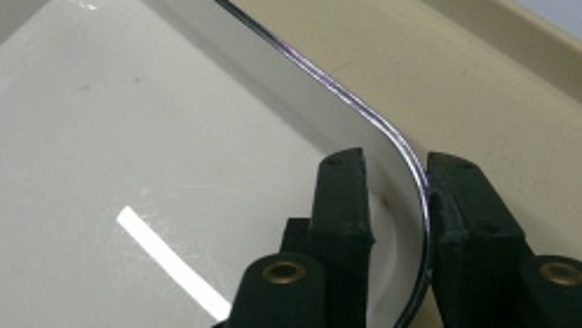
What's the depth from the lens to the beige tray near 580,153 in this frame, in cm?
12.2 cm
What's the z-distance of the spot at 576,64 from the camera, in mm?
124 mm
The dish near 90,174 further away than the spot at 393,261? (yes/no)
Yes
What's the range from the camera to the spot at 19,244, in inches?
4.9 in
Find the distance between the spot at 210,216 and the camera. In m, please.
0.115 m
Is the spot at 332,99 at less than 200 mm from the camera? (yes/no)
Yes
